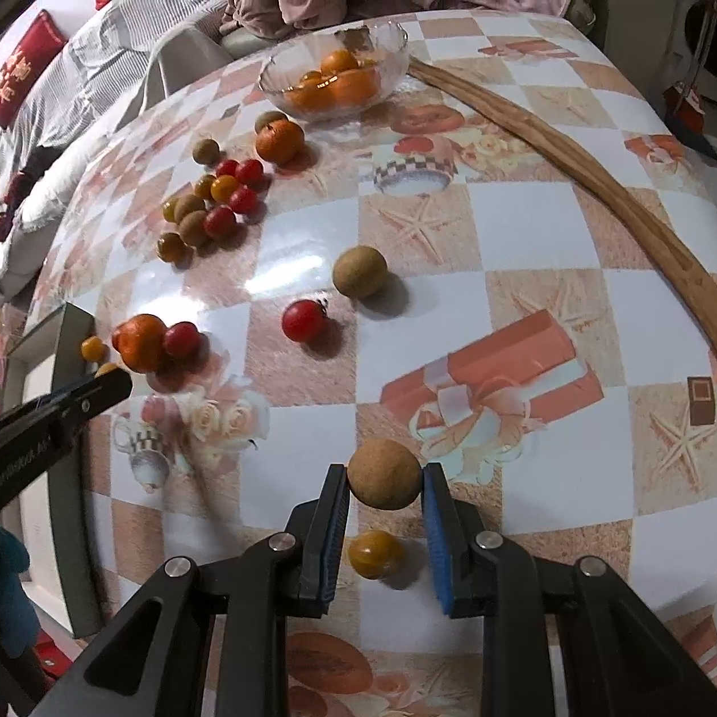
If the red tomato at pixel (244, 201) and the brown fruit at pixel (383, 470) traded places, would the brown fruit at pixel (383, 470) end up to the left or right of the red tomato at pixel (244, 201)? Return JSON.
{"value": "left"}
In a depth map where nearer surfaces are rendered brighter, which of the brown fruit at pixel (383, 470) or the red tomato at pixel (244, 201) would appear darker? Return JSON.
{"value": "the red tomato"}
If a robot used the red tomato at pixel (244, 201)'s position as its estimate of where the brown fruit at pixel (383, 470) is, which way would that estimate be off in the image, right or left? Return JSON.
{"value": "left"}
If a function returns true when its first argument is farther from the camera, does `check(the red tomato at pixel (244, 201), the brown fruit at pixel (383, 470))` return true? Return JSON.
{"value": "yes"}
